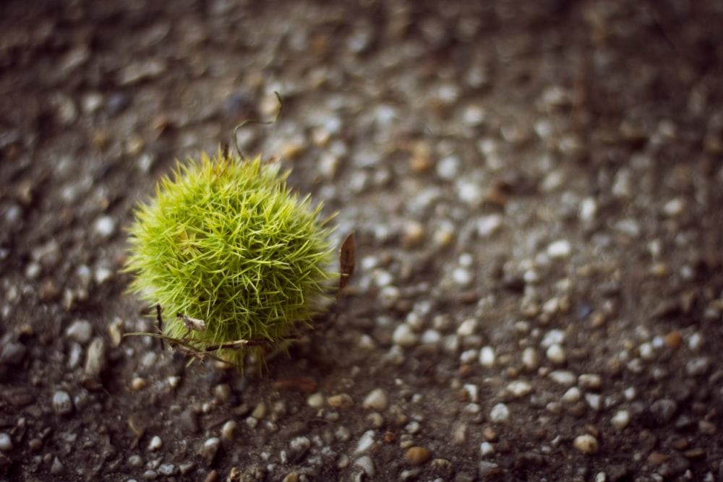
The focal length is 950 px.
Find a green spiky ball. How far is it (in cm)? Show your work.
Pixel: (231, 255)
Edges: (152, 199), (314, 314)
Span in the image = sqrt((314 - 152)**2 + (314 - 199)**2) = 199 px
Real span ~ 5.0 cm
Depth = focal length * real span / span in the image = 950 * 5.0 / 199 = 23.9 cm
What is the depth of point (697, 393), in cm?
27.4
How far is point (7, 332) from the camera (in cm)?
27.4
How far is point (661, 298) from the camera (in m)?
0.292
